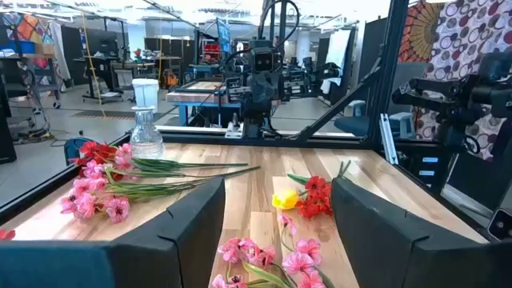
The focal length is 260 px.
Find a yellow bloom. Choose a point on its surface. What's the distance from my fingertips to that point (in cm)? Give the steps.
Where the fingertips would meet: at (281, 191), depth ~ 11.0 cm
Yellow bloom: at (285, 199), depth ~ 43.6 cm
Ahead = object depth - fingertip depth = 43.6 - 11.0 = 32.6 cm
Right of the fingertips ~ 3.6 cm
Down from the fingertips ~ 7.0 cm
Straight-line distance = sqrt(ahead**2 + right**2 + down**2) = sqrt(32.6**2 + 3.6**2 + 7.0**2) = 33.5 cm
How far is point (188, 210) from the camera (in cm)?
7.3
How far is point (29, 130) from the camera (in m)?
3.393
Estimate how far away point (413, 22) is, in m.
2.841
